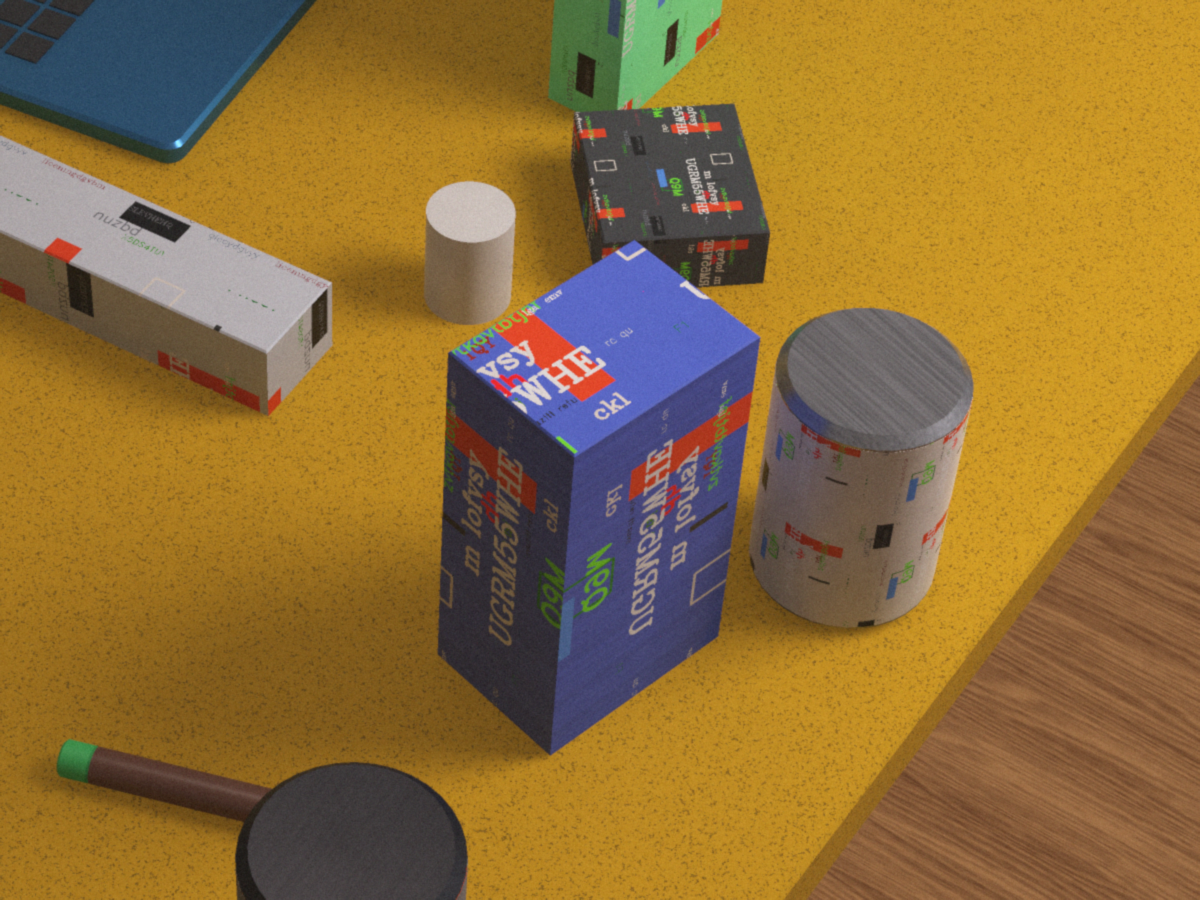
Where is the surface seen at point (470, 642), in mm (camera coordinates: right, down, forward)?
(-48, 72, 1132)

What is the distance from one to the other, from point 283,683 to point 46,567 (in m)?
0.109

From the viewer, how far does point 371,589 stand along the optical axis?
117.9 cm

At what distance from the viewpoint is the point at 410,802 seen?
3.201 feet

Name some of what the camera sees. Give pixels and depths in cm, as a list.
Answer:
- box (591, 492): 103.0 cm

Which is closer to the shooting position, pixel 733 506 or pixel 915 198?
pixel 733 506

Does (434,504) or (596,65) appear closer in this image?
(434,504)

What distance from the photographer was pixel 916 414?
110.8 cm

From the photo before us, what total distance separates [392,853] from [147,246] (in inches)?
14.77

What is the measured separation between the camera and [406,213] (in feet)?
4.348

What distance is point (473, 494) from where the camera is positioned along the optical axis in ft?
3.521

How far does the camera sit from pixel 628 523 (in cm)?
106.3

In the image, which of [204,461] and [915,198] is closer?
[204,461]

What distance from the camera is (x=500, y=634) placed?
1.110 metres

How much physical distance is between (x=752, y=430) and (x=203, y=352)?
0.227 meters

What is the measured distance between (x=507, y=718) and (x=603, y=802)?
0.052m

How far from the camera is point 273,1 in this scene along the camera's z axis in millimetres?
1400

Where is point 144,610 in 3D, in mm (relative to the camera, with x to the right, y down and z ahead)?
(-175, 62, 1164)
